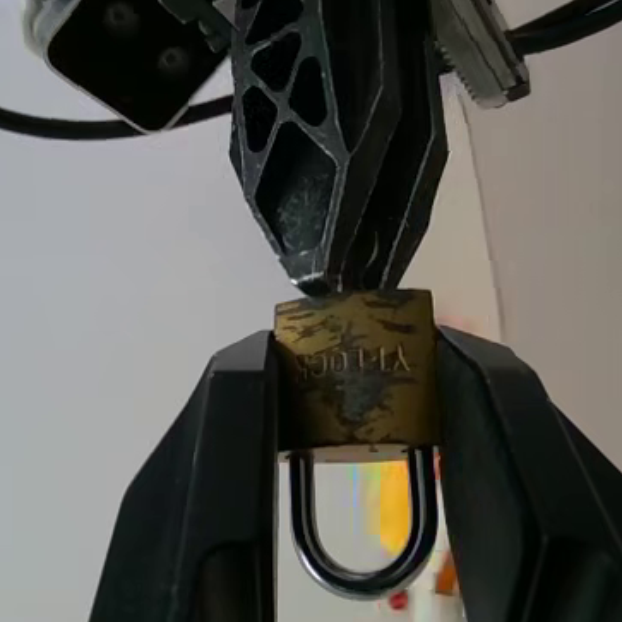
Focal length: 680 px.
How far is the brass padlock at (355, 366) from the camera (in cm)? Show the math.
Actual span ~ 2.1 cm
Edges: (353, 293), (358, 445)
Apparent span = sqrt((358 - 353)**2 + (445 - 293)**2) = 152 px
Depth = focal length * actual span / apparent span = 680 * 2.1 / 152 = 9.4 cm
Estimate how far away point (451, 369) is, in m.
0.089
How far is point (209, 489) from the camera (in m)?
0.065
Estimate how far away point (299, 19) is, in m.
0.101
